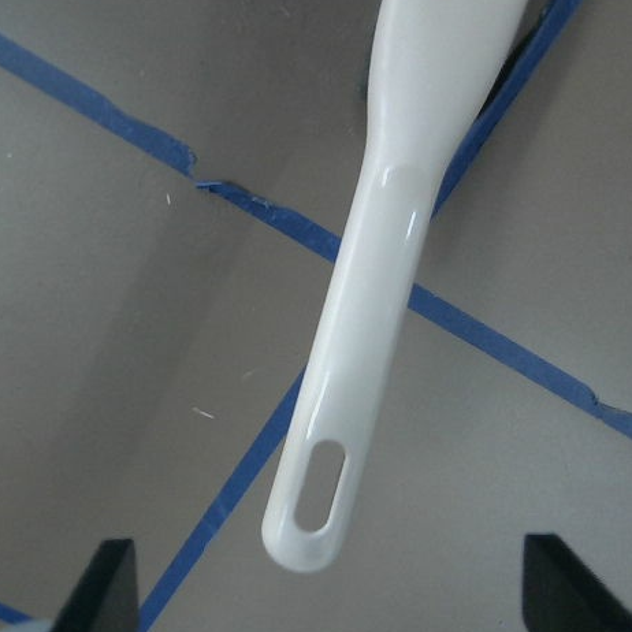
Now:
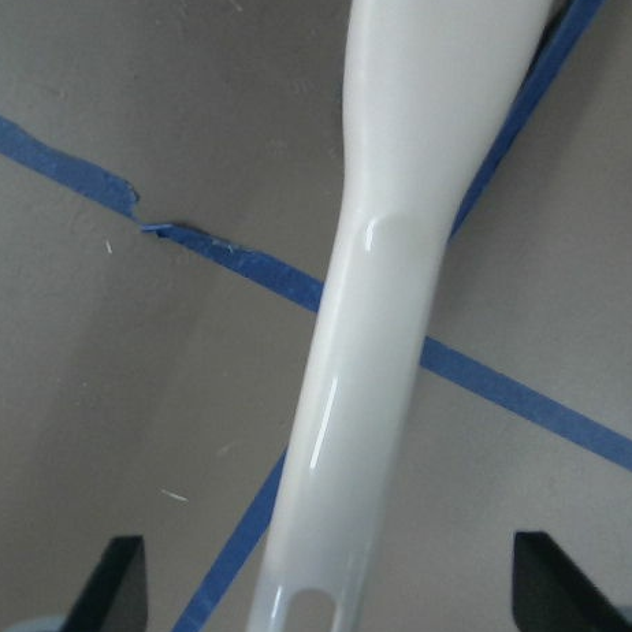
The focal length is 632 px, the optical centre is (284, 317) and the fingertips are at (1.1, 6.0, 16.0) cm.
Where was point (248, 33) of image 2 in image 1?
[292, 34]
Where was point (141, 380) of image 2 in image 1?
[184, 312]
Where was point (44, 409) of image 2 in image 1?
[101, 333]
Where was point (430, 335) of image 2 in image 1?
[420, 283]
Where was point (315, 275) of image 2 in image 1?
[332, 230]
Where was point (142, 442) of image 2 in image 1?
[181, 365]
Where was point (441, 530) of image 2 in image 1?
[422, 452]
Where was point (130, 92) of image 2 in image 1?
[196, 74]
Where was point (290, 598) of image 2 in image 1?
[312, 448]
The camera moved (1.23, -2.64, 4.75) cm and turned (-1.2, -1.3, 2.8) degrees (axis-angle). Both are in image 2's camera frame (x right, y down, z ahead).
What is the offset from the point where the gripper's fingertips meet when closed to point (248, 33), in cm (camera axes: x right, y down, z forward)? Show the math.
In image 1: (292, 34)
Lens distortion: small
With the camera's turn undone = (292, 34) rotated by (1.2, 1.3, -2.8) degrees = (292, 17)
Shift in x = 292 − 248 = 44 px
Pixels from centre = 292 − 284 = 8 px
Depth = (focal length × move right − pixels from centre × move ahead) / shift = (632 × 1.23 − 8 × 4.75) / 44 = (777.36 − 38) / 44 = 739.36 / 44 = 16.8 cm
Right of the camera = (x − centre x) × depth / focal length = (248 − 284) × 16.8 / 632 = -1.0 cm
Down from the camera = (y − centre y) × depth / focal length = (33 − 317) × 16.8 / 632 = -7.5 cm
Offset = (right, down, depth) − fingertips = (-1.0, -7.5, 16.8) − (1.1, 6.0, 16.0) = (-2.1, -13.5, 0.8) cm
Would closing now pinch that exact spot? no
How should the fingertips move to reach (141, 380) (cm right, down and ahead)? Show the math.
In image 1: (184, 312)
Lens distortion: small
With the camera's turn undone = (184, 312) rotated by (1.2, 1.3, -2.8) degrees = (198, 303)
Shift in y = 303 − 380 = -77 px
Pixels from centre = 303 − 317 = -14 px
Depth = (focal length × move down − pixels from centre × move ahead) / shift = (632 × (-2.64) − (-14) × 4.75) / (-77) = (-1668.48 − (-66.5)) / (-77) = -1601.98 / (-77) = 20.8 cm
Right of the camera = (x − centre x) × depth / focal length = (141 − 284) × 20.8 / 632 = -4.7 cm
Down from the camera = (y − centre y) × depth / focal length = (380 − 317) × 20.8 / 632 = 2.1 cm
Offset = (right, down, depth) − fingertips = (-4.7, 2.1, 20.8) − (1.1, 6.0, 16.0) = (-5.8, -3.9, 4.8) cm
Would closing now pinch that exact spot? no
